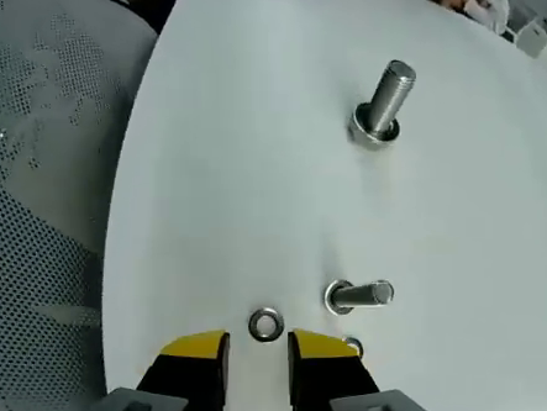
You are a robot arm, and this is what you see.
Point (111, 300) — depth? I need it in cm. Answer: Looks like 13.2 cm.
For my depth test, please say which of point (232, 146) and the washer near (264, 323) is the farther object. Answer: That would be point (232, 146).
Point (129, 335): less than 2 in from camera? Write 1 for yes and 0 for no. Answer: 0
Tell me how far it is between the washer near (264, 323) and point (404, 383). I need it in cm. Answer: Approximately 10.0 cm.
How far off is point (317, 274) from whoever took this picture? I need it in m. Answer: About 0.145 m from the camera.
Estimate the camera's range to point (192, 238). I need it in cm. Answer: About 15.0 cm.
